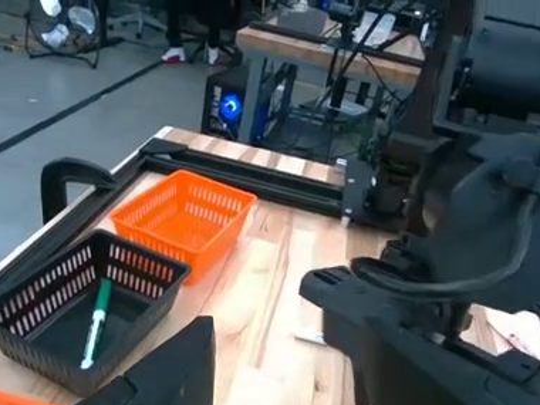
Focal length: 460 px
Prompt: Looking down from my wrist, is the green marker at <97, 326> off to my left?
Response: Yes.

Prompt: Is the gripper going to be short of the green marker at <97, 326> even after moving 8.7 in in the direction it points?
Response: Yes.

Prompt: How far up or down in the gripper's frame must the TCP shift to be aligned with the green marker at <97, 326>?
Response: 5.7 in down.

